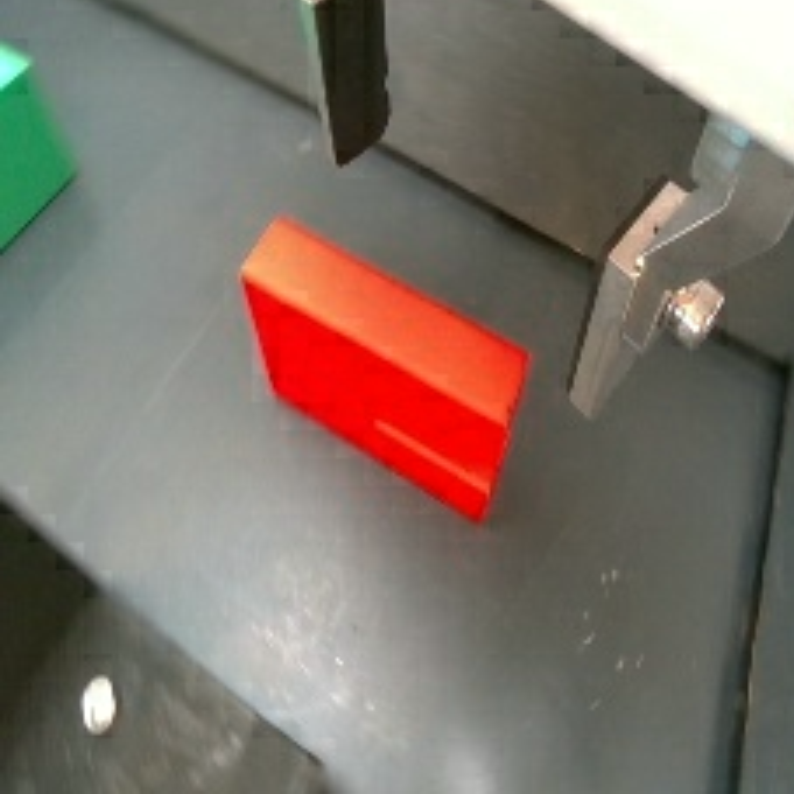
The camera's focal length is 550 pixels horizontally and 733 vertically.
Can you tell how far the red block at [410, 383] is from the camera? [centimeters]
Somewhere near 18.1 cm.
